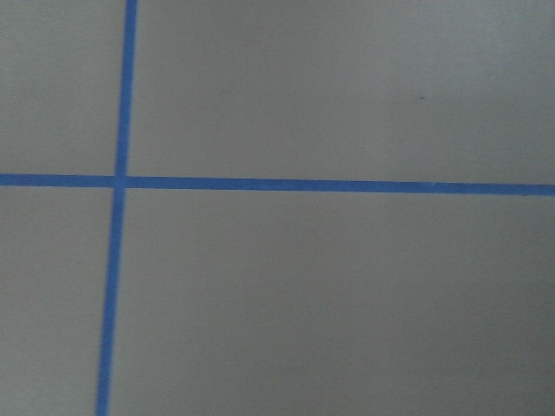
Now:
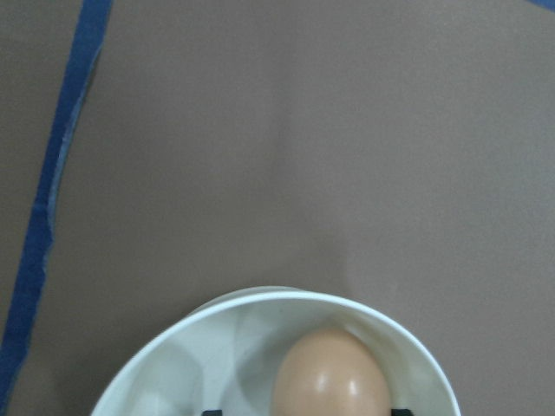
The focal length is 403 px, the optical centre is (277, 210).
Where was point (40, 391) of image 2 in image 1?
out of view
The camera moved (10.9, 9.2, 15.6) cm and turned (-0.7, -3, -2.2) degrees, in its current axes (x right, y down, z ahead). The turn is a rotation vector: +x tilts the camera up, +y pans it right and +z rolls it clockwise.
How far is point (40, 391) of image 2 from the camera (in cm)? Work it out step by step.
Same point in image 1: out of view, so can't triangulate
Depth ≈ 16.7 cm
